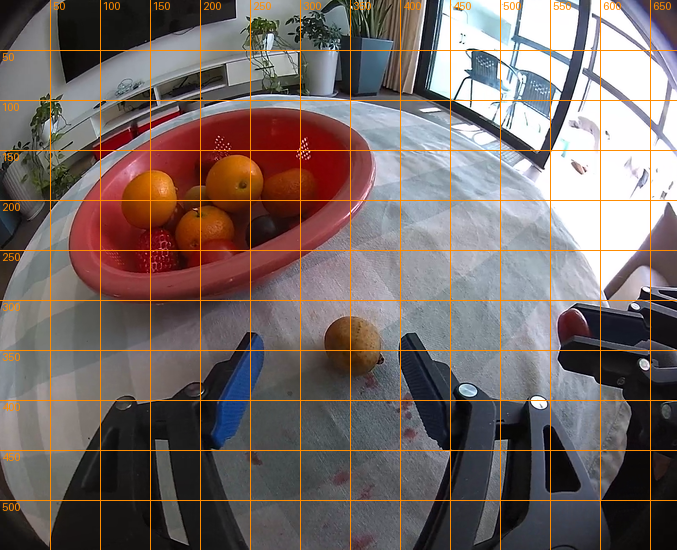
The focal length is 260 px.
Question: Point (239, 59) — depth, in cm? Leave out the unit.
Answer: 121.2

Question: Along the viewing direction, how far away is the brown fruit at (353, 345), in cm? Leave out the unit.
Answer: 10.7

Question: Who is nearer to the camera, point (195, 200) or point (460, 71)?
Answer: point (195, 200)

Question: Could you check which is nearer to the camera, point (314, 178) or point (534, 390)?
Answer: point (534, 390)

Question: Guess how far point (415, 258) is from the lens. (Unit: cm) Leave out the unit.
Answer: 16.5

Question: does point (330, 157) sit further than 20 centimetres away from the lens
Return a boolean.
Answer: False

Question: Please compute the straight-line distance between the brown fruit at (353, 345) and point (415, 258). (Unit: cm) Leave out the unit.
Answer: 8.4

